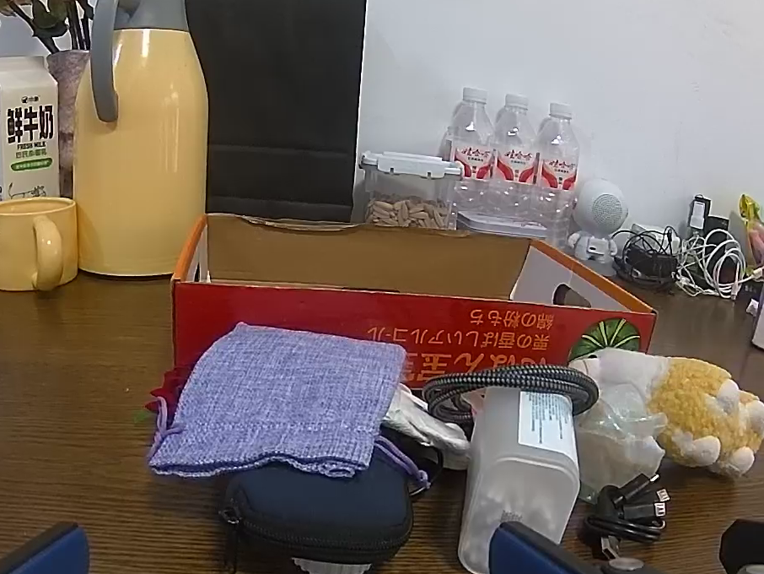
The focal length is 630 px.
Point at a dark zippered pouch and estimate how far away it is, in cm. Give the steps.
Position in the image: (282, 511)
Endpoints: (228, 524), (411, 504)
Span in the image = sqrt((411 - 228)**2 + (524 - 504)**2) = 184 px
Physical span ~ 7.0 cm
Distance from the camera = focal length * physical span / span in the image = 630 * 7.0 / 184 = 24.0 cm
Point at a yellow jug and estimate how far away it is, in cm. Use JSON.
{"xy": [142, 107], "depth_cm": 55.0}
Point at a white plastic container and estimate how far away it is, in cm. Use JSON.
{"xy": [521, 465], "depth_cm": 22.7}
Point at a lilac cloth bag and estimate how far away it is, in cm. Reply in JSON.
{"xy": [305, 400], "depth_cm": 27.3}
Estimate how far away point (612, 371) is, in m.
0.346
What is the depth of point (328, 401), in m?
0.270
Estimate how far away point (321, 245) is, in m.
0.586
